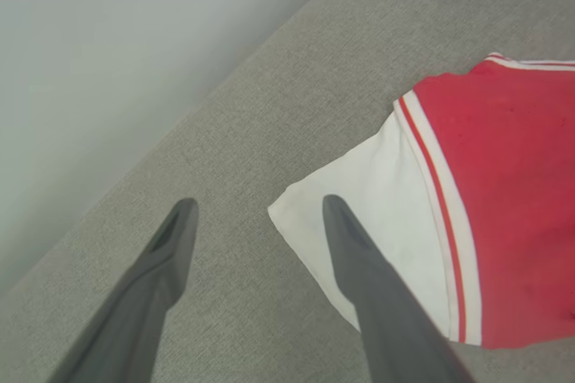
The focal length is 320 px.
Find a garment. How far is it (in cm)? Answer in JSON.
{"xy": [512, 187], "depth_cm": 18.7}
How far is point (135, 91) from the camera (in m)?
0.376
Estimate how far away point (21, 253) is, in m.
0.437
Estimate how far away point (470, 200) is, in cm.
19.3
